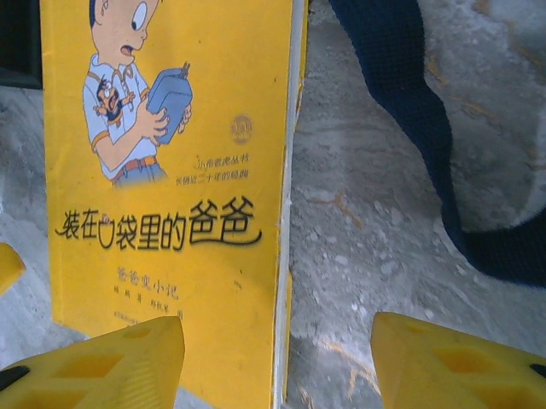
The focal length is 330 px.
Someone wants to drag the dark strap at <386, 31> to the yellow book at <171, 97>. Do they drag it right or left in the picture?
Left
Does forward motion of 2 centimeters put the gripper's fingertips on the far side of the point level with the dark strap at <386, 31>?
Nope
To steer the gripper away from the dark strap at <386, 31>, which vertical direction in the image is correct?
Down
